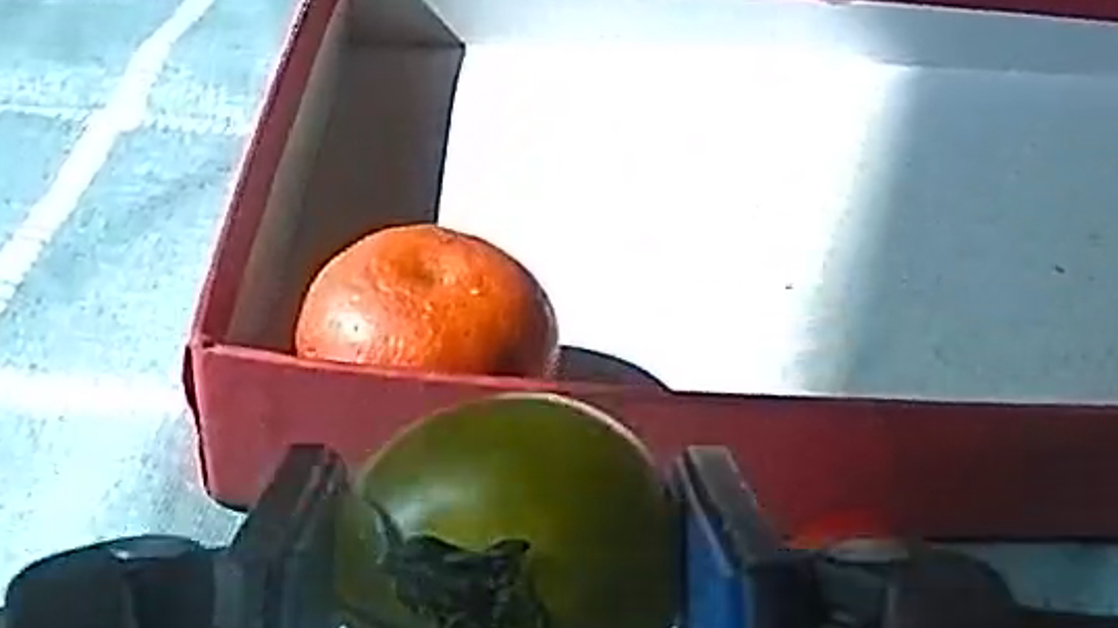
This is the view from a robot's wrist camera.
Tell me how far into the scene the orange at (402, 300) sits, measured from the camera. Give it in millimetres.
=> roughly 254 millimetres
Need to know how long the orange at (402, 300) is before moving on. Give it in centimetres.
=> roughly 4.0 centimetres
